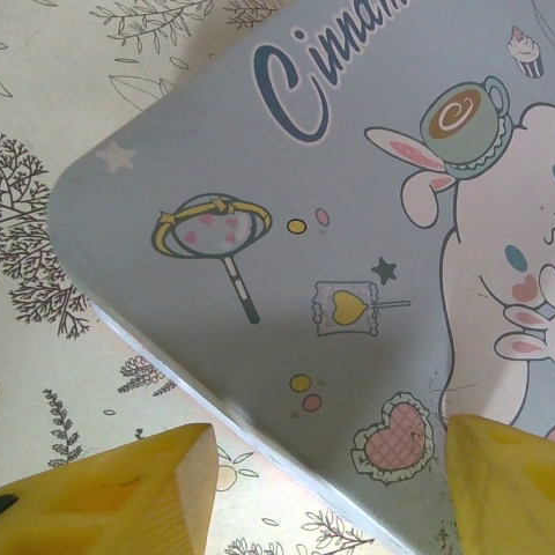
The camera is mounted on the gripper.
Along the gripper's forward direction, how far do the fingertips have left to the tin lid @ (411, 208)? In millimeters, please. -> Close to 30 mm.
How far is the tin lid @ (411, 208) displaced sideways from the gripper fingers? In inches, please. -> 0.7 in right, roughly.
